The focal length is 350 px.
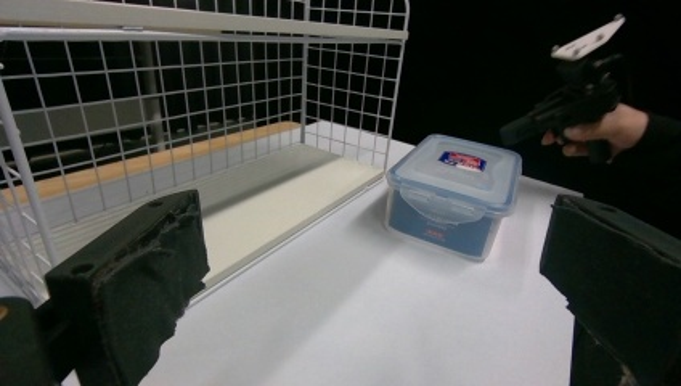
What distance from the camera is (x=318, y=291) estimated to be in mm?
292

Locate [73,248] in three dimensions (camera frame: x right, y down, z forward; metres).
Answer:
(-0.223, 0.046, 0.287)

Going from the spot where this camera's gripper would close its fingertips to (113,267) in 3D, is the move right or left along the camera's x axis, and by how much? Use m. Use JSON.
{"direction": "left", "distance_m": 0.048}

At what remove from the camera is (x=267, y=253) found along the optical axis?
329 mm

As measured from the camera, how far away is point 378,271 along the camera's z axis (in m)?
0.323

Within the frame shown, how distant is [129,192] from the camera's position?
1.232 feet

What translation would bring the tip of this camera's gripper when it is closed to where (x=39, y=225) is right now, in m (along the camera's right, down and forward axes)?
(-0.154, 0.014, 0.053)

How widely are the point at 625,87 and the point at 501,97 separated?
27.5 centimetres

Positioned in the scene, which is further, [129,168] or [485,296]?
[129,168]

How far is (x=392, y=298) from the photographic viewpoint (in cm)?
29.3

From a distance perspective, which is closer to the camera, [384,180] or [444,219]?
[444,219]

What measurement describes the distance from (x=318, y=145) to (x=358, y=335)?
0.421 metres

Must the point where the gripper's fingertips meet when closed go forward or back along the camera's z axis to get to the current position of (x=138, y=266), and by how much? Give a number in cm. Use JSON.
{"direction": "back", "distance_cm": 4.9}

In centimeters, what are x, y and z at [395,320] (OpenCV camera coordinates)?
(4.3, 9.9, 27.0)

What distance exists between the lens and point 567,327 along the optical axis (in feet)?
0.914

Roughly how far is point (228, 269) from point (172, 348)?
75mm

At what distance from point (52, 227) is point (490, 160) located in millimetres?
459

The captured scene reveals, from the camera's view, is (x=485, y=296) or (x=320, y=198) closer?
(x=485, y=296)

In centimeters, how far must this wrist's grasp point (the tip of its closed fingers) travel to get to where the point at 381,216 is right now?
30.7

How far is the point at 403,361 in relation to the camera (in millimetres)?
238

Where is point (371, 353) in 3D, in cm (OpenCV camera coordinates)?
(2.2, 11.1, 24.2)

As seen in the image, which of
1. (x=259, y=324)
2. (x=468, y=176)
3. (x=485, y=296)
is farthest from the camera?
(x=468, y=176)

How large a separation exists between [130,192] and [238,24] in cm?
26.0

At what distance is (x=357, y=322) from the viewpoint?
26.6 cm

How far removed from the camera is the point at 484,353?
0.249 meters

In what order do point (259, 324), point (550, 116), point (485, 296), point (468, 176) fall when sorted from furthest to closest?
point (550, 116) → point (468, 176) → point (485, 296) → point (259, 324)

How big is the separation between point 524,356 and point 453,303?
62mm
